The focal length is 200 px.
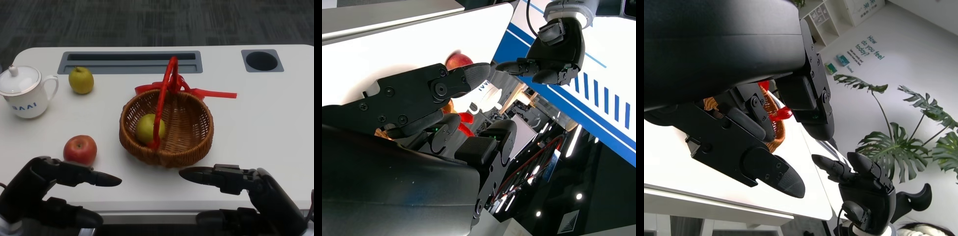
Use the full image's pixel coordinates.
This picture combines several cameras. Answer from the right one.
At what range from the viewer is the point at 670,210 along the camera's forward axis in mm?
228

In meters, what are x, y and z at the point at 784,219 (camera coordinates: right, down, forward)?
(-0.038, 0.196, 0.376)

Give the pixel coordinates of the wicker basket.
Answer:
(780,131)

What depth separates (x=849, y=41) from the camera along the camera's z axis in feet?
12.015

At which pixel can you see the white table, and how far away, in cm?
[673, 157], 25.2 cm

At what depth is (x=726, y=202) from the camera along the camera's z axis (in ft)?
0.943

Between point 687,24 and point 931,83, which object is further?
point 931,83

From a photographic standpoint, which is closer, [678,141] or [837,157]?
[678,141]

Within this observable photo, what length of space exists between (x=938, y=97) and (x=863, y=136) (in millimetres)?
1075

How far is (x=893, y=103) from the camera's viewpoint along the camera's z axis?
2771 millimetres

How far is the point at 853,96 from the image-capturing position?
10.263ft

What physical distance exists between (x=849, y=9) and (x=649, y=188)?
4002 millimetres

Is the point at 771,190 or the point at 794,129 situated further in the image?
the point at 794,129

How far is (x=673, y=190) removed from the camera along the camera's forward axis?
0.229 m

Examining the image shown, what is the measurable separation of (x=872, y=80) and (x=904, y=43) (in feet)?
2.556

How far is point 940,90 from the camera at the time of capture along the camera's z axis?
99.58 inches

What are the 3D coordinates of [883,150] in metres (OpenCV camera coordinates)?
(0.638, 0.256, 1.548)

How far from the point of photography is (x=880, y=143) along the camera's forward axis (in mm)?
1650

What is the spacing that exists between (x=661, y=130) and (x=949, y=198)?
8.214 ft
